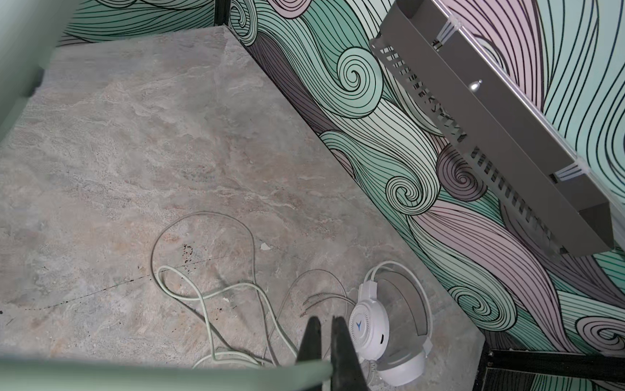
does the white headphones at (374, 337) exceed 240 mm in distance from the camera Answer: Yes.
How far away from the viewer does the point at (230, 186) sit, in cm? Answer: Approx. 54.0 cm.
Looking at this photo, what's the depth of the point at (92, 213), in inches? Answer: Approx. 16.8 in.
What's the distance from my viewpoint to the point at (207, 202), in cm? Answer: Approx. 50.6 cm.
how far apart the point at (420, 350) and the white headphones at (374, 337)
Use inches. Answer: Approx. 3.9 in.
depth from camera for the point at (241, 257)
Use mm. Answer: Approx. 487 mm.
